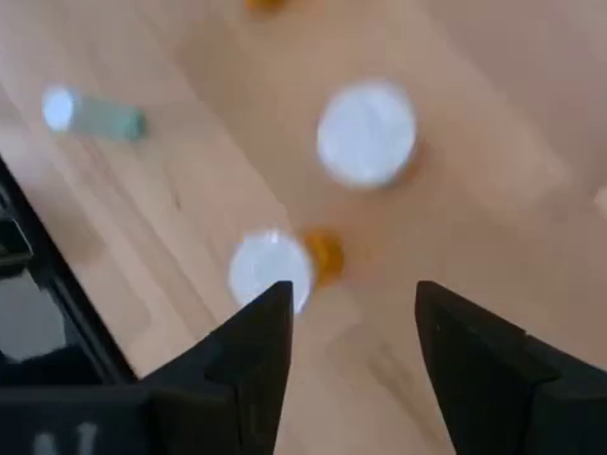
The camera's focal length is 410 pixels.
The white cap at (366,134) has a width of 0.044 m.
